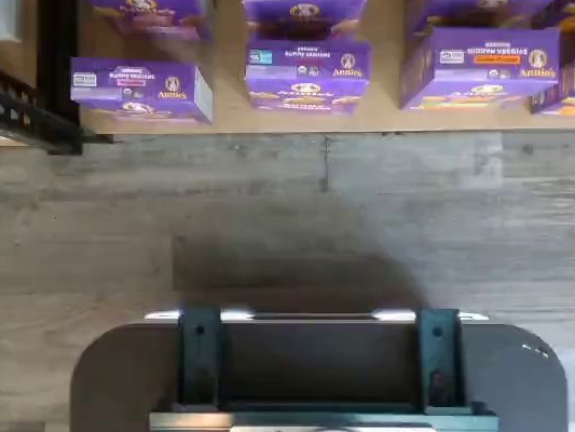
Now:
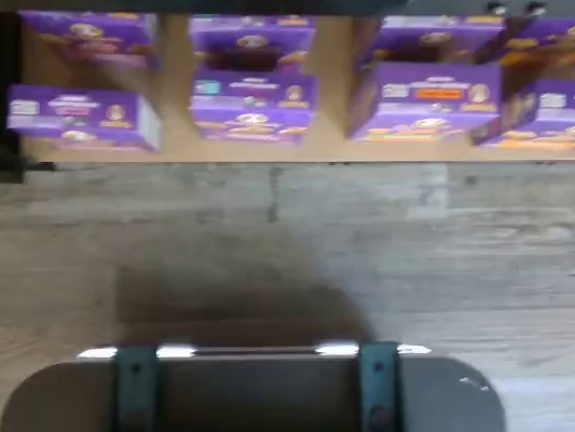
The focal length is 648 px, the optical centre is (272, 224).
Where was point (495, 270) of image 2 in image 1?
[552, 239]
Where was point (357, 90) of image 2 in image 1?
[410, 58]
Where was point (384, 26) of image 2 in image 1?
out of view
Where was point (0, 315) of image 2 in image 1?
[63, 283]
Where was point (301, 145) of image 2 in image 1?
[353, 114]
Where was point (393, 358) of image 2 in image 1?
[452, 324]
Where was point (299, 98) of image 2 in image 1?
[352, 67]
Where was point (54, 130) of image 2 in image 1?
[113, 101]
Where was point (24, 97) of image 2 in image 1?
[82, 70]
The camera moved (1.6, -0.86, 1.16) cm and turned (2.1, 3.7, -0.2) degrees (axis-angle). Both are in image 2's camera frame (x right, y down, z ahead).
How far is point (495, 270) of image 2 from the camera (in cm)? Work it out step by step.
In image 1: (552, 239)
Lens distortion: small
With the camera's turn undone = (552, 239) rotated by (-2.1, -3.7, 0.2) degrees = (504, 263)
Disparity in x = 504 - 495 = 9 px, too small to triangulate
Depth ≈ 100.1 cm
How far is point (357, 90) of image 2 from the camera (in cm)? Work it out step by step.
In image 1: (410, 58)
Lens distortion: small
With the camera's turn undone = (410, 58) rotated by (-2.1, -3.7, 0.2) degrees = (366, 85)
Disparity in x = 366 - 357 = 9 px, too small to triangulate
Depth ≈ 86.2 cm
